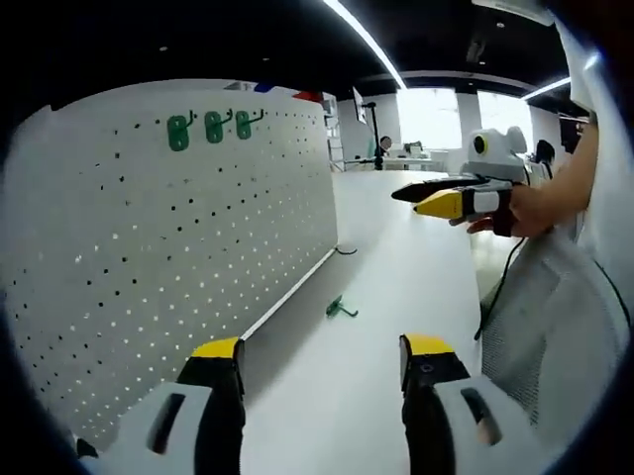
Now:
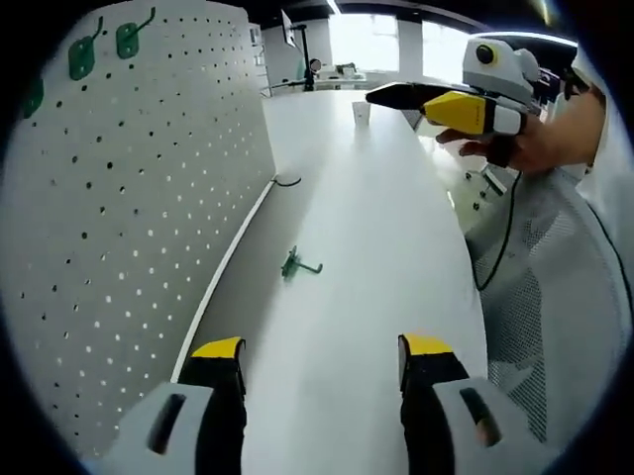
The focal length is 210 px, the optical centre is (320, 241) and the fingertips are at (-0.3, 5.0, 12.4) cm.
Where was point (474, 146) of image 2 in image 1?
[482, 223]
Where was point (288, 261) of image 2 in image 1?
[332, 305]
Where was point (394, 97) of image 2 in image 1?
[413, 194]
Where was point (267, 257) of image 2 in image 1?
[318, 302]
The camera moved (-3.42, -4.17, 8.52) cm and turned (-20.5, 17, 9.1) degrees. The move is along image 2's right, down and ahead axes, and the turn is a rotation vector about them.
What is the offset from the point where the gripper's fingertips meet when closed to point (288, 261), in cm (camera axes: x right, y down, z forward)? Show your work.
Match in image 1: (332, 305)
Lens distortion: small
With the camera's turn undone = (332, 305) rotated by (20.5, -17, -9.1) degrees = (273, 231)
Parallax in y = 231 - 261 = -30 px
Pixels from centre = 231 - 241 = -10 px
Depth = (focal length * move down - pixels from centre * move ahead) / parallax = (210 * (-4.17) - (-10) * 8.52) / (-30) = (-875.7 - (-85.2)) / (-30) = -790.5 / (-30) = 26.4 cm
Right of the camera = (x - centre x) * depth / focal length = (288 - 320) * 26.4 / 210 = -4.0 cm
Down from the camera = (y - centre y) * depth / focal length = (261 - 241) * 26.4 / 210 = 2.5 cm
Offset = (right, down, depth) - fingertips = (-4.0, 2.5, 26.4) - (-0.3, 5.0, 12.4) = (-3.7, -2.5, 14.0) cm
Is that point where the fingertips would close? no
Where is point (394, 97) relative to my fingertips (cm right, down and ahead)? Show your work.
Match in image 1: (413, 194)
Lens distortion: too large to triangulate
Estimated depth ≈ 13.7 cm
Right of the camera ≈ 6.2 cm
Down from the camera ≈ -12.0 cm
Offset = (right, down, depth) - fingertips = (6.2, -12.0, 13.7) - (-0.3, 5.0, 12.4) = (6.5, -17.0, 1.3) cm
Is that point where the fingertips would close? no
